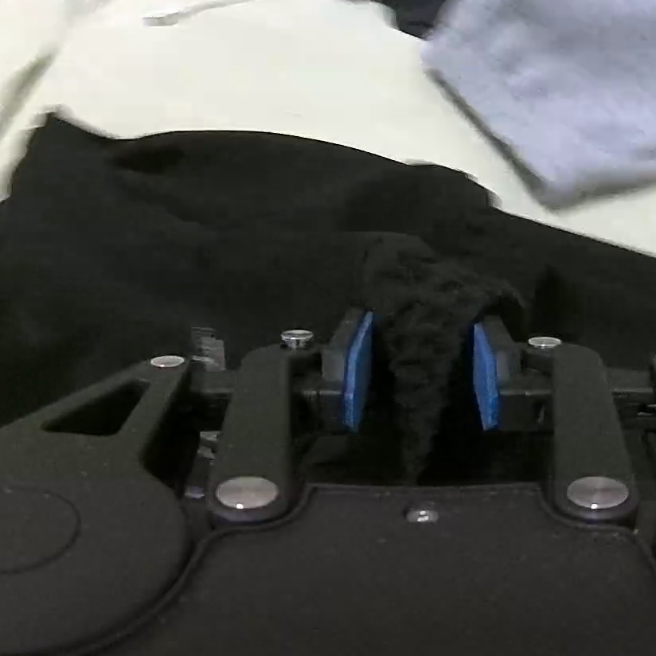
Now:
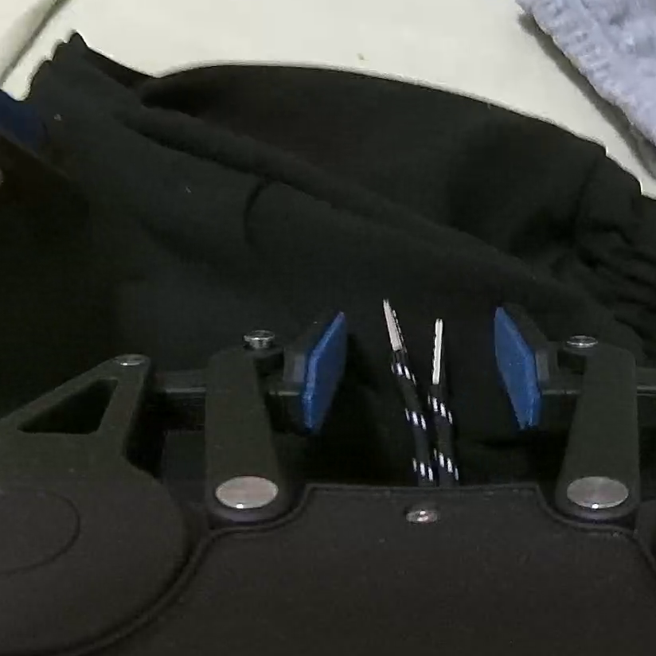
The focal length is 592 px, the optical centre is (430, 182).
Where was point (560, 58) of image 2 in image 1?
[459, 105]
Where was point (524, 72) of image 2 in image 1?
[431, 118]
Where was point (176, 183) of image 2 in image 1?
[146, 232]
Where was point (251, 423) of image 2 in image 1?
on the gripper
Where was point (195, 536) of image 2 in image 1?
on the gripper
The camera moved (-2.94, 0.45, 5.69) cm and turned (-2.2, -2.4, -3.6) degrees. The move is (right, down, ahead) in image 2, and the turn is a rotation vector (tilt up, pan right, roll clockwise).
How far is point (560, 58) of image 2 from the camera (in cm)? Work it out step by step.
In image 1: (459, 105)
Lens distortion: small
With the camera's turn undone = (459, 105) rotated by (2.2, 2.4, 3.6) degrees = (490, 84)
Disparity in x = 490 - 560 = -70 px
Pixels from centre = 490 - 430 = 60 px
Depth = (focal length × move right - pixels from centre × move ahead) / disparity = (592 × (-2.94) - 60 × 5.69) / (-70) = (-1740.48 - 341.4) / (-70) = -2081.88 / (-70) = 29.7 cm
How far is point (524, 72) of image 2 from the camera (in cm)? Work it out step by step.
In image 1: (431, 118)
Lens distortion: small
With the camera's turn undone = (431, 118) rotated by (2.2, 2.4, 3.6) degrees = (461, 96)
Disparity in x = 461 - 524 = -63 px
Pixels from centre = 461 - 430 = 31 px
Depth = (focal length × move right - pixels from centre × move ahead) / disparity = (592 × (-2.94) - 31 × 5.69) / (-63) = (-1740.48 - 176.39) / (-63) = -1916.87 / (-63) = 30.4 cm
